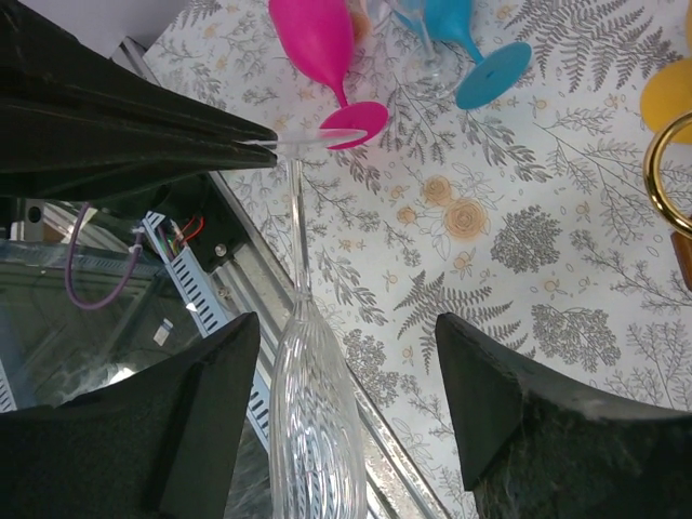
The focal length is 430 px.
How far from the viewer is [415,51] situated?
446mm

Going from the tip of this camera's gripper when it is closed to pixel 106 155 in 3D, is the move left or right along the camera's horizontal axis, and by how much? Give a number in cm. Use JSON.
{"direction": "left", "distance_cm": 6.6}

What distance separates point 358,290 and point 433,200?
117 millimetres

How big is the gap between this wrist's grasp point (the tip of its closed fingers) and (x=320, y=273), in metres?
0.308

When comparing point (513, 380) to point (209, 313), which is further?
point (209, 313)

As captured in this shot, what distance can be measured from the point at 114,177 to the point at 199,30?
52.4 centimetres

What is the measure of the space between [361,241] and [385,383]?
14.4 centimetres

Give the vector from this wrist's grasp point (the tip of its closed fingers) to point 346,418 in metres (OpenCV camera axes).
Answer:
(-0.001, 0.057, 0.056)

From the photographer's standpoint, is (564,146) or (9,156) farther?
(564,146)

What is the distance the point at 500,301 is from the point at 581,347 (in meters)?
0.075

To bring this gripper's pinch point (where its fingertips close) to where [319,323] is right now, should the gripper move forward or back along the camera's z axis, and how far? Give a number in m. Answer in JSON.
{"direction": "forward", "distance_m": 0.045}

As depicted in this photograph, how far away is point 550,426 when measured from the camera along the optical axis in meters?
0.064

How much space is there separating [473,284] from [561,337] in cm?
8.7

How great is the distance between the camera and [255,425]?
0.458 m

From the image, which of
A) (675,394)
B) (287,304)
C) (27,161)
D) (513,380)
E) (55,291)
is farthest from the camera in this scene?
(55,291)

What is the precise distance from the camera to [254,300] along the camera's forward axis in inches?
19.00

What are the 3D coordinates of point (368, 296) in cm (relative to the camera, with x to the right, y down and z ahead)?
(1.9, 3.3, 43.1)

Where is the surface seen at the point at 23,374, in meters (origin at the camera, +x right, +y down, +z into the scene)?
(-0.493, 0.166, 0.631)

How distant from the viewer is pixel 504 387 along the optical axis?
8.3 centimetres

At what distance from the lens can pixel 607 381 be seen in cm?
34.3

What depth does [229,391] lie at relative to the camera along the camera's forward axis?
0.368 feet

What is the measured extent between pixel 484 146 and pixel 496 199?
54 millimetres

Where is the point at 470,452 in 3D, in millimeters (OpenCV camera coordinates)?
(31, 48, 107)

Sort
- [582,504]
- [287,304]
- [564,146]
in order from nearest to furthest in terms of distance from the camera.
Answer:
1. [582,504]
2. [564,146]
3. [287,304]

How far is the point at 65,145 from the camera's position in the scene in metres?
0.109

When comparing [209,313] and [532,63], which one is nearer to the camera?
[532,63]

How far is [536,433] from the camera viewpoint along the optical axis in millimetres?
69
